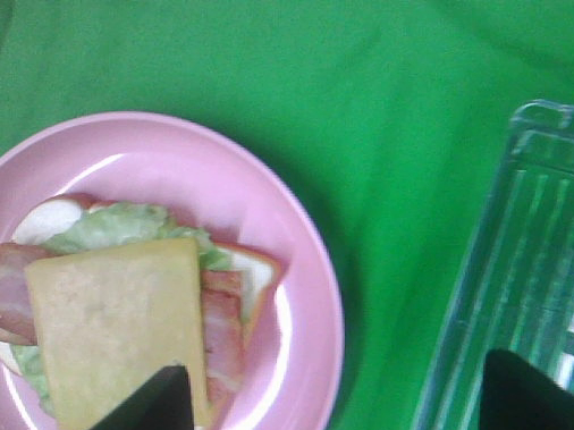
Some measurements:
If the camera pans steadily, which direction, right or left, keeps the yellow cheese at (116, 309) in view the longest?
Left.

Turned upside down, would this picture show the bacon at (2, 295) on the gripper's right?
Yes.

If the robot's leftward approach in the camera view was meant to end in line with the bacon at (2, 295), which error did it make, stopped short or overshot?
Stopped short.

